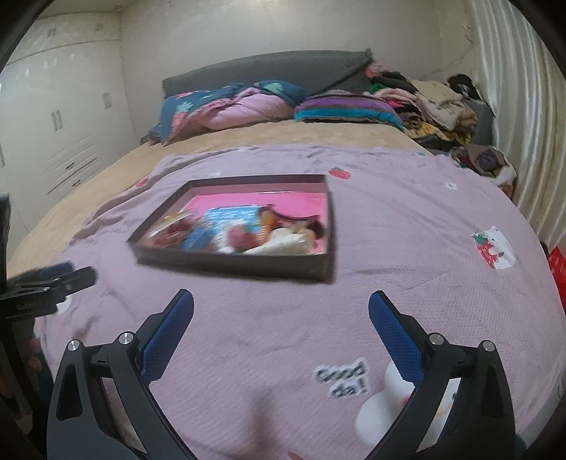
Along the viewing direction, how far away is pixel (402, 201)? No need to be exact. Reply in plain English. Measured from the camera, pixel (402, 201) is 35 cm away.
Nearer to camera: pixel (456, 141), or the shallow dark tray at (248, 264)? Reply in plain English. Out of pixel (456, 141) and the shallow dark tray at (248, 264), closest to the camera is the shallow dark tray at (248, 264).
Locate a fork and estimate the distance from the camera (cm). I don't see any fork in this image.
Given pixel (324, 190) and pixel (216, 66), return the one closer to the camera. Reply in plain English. Pixel (324, 190) and pixel (216, 66) differ in depth, and the closer of them is pixel (324, 190).
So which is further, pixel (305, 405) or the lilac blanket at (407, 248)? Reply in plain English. Between pixel (305, 405) and the lilac blanket at (407, 248), the object deeper in the scene is the lilac blanket at (407, 248).
